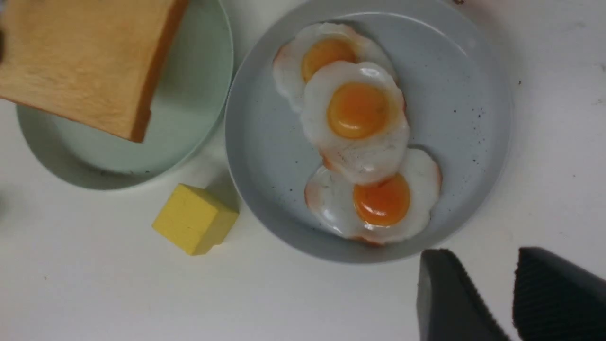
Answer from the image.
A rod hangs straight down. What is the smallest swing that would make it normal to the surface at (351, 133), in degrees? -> 23
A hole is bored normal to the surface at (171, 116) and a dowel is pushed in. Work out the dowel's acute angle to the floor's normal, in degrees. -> 1
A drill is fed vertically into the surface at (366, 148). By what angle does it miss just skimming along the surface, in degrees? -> 84
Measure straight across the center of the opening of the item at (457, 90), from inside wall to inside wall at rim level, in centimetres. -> 18.1
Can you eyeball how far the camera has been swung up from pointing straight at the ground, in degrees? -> 17
